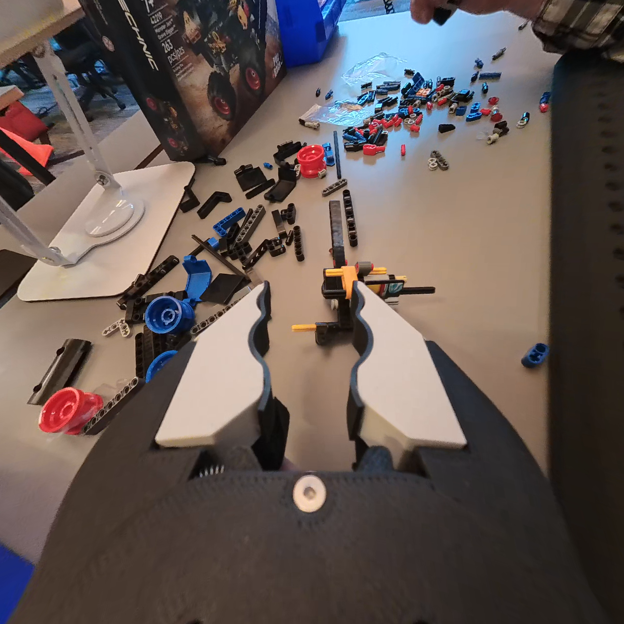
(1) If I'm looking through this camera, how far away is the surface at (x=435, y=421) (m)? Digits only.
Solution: 0.066
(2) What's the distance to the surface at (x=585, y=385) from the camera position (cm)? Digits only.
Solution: 13.6
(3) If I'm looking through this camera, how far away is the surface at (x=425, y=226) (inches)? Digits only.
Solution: 9.1
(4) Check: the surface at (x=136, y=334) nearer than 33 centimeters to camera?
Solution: yes
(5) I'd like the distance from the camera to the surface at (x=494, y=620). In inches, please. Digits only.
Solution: 1.4
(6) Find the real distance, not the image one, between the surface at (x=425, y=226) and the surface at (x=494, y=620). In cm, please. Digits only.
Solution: 23.9
